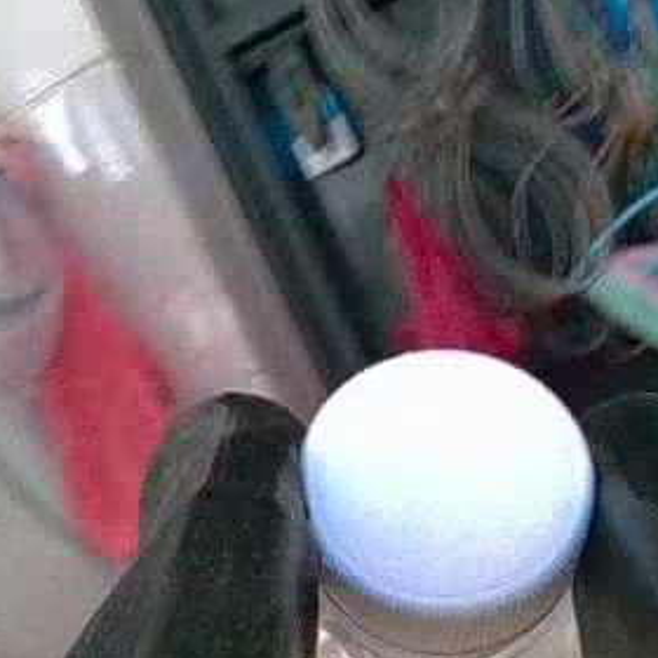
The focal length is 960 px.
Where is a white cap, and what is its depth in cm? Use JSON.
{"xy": [445, 464], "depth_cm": 9.0}
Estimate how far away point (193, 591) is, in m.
0.07
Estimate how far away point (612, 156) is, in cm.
73.5
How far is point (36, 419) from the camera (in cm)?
89.7
